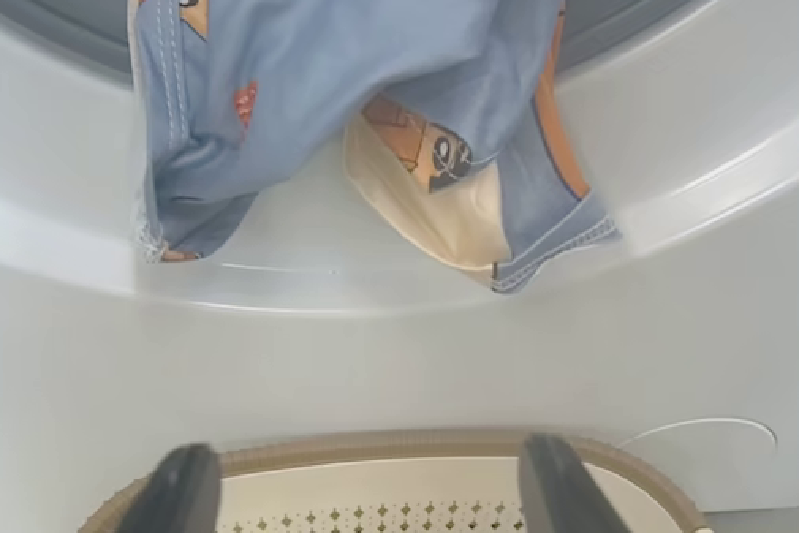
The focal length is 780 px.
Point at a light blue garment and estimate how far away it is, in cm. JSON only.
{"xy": [361, 10], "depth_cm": 18.7}
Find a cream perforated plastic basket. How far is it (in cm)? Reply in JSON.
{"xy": [367, 519], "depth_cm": 38.6}
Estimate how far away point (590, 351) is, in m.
0.327
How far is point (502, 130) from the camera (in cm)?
21.1
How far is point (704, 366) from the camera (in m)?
0.341
